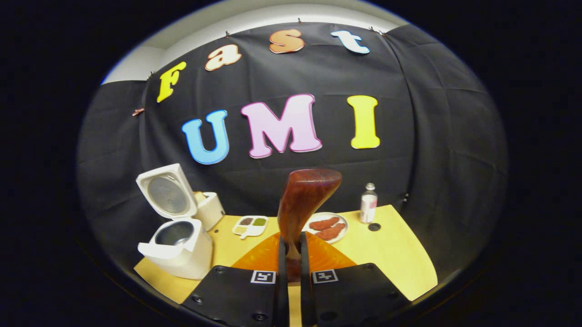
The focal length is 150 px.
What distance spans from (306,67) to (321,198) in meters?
0.752

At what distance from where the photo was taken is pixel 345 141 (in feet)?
2.128

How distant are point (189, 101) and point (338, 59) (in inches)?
36.32

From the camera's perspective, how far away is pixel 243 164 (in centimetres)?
74.9

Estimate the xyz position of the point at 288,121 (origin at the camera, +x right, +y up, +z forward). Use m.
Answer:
(-0.017, 0.241, 0.657)

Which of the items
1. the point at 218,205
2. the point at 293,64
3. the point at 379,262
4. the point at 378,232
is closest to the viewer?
the point at 379,262

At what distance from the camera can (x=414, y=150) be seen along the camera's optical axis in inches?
23.41

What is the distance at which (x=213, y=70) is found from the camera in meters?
0.606

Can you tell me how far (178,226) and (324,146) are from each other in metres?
0.765

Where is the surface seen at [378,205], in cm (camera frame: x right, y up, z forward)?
(50.8, -26.4, 71.7)

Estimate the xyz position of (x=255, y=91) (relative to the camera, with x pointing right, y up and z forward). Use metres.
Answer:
(-0.183, 0.425, 0.631)

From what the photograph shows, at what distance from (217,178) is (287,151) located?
46.8 cm

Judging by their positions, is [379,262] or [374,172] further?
[374,172]

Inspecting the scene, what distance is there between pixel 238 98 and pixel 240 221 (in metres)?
0.718

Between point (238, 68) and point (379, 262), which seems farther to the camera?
point (238, 68)

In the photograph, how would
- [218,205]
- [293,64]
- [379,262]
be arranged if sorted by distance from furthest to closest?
[218,205]
[293,64]
[379,262]

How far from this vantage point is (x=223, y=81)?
626mm

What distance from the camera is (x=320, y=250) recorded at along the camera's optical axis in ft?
0.313

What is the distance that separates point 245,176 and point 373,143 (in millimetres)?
700

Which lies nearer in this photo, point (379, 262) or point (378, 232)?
point (379, 262)

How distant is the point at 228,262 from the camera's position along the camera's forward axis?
380 mm

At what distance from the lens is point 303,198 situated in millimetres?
87

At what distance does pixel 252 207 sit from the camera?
82.2 cm
